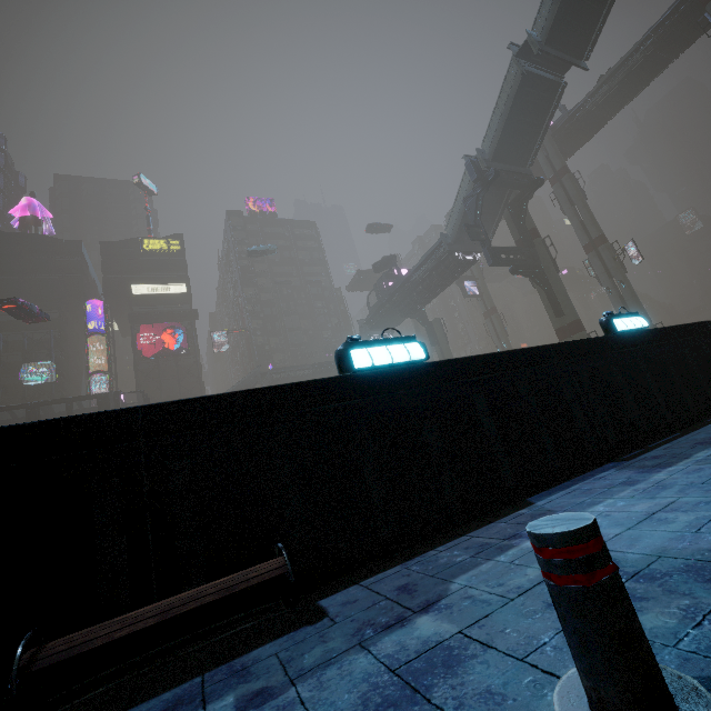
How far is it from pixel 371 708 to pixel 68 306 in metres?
67.6

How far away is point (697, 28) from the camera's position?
31.8 metres

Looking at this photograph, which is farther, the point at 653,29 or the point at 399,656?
the point at 653,29

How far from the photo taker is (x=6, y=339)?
4728cm

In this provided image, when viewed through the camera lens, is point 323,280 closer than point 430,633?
No

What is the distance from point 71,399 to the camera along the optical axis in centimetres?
3812

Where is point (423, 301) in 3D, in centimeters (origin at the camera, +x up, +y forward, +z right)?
(612, 4041, 777)

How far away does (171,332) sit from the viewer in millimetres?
52906

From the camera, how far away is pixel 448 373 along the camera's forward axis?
16.2 ft

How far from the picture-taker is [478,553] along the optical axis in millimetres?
3021

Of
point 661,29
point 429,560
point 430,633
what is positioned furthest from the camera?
point 661,29

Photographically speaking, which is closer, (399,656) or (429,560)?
(399,656)

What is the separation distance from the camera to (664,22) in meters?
31.4

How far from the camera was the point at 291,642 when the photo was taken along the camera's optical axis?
2.33m

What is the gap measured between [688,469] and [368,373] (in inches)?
142

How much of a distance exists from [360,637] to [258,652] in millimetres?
724

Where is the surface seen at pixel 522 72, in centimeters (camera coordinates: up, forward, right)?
(1917, 2411, 1134)

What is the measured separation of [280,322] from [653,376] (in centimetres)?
5977

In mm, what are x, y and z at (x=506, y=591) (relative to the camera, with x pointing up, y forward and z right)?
(-1475, 2221, 940)

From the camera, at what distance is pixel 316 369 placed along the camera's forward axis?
1997 inches

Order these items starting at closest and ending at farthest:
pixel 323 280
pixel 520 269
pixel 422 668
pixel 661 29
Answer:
pixel 422 668 → pixel 520 269 → pixel 661 29 → pixel 323 280

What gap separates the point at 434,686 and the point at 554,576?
849 millimetres

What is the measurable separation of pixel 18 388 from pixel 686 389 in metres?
63.1
